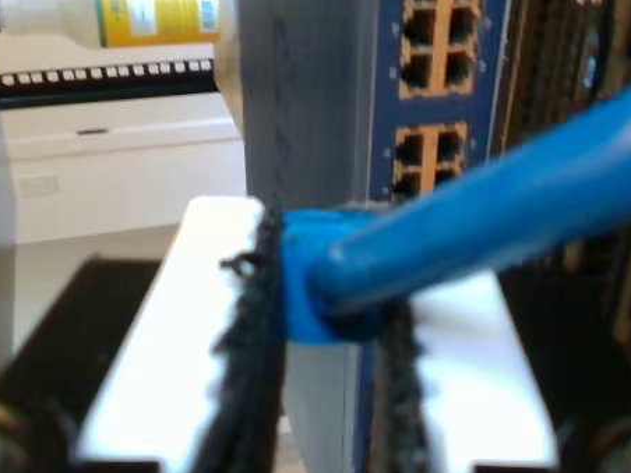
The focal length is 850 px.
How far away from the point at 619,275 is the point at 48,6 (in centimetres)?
51.5

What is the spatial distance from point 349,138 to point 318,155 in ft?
0.144

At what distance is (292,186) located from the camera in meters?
0.387

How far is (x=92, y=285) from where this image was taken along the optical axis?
8.6 cm

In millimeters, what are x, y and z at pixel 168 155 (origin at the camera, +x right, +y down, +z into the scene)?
(-489, -270, 2857)

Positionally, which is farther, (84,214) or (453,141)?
(84,214)

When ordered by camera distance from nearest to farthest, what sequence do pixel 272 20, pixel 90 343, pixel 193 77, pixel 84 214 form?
pixel 90 343 < pixel 272 20 < pixel 193 77 < pixel 84 214

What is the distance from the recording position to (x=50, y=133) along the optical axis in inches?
107.29

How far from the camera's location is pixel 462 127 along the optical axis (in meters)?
0.281

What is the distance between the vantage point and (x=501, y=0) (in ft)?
0.853

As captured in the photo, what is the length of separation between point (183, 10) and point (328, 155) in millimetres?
408

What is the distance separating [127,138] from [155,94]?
6.359 ft

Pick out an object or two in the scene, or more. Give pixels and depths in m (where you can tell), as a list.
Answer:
- yellow-labelled bottle (136, 2): 0.674 m
- cable (567, 179)

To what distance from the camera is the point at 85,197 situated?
284.7 centimetres

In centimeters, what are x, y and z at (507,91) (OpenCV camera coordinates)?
(6.2, -4.7, 27.3)

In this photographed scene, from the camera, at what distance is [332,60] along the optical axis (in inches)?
11.73

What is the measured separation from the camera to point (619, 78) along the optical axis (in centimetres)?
27.2

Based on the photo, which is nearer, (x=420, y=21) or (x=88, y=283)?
(x=88, y=283)
